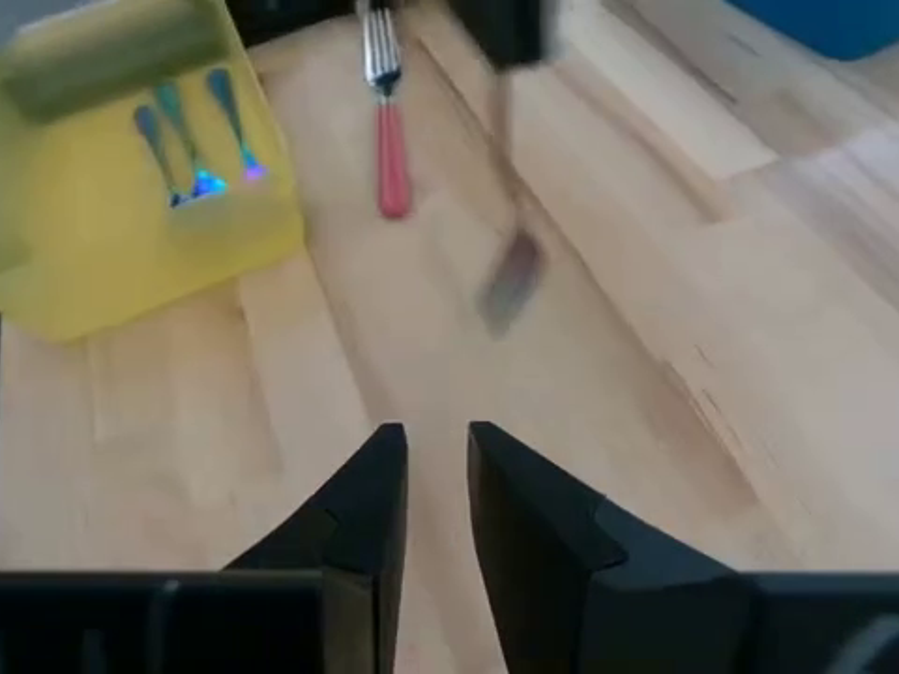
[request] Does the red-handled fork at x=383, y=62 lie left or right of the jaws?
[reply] left
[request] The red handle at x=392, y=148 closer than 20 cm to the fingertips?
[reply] no
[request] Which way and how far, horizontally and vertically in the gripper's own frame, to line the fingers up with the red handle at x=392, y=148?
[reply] left by 0.7 cm, up by 3.3 cm
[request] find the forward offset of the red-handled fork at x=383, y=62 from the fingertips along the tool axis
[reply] 40.7 cm
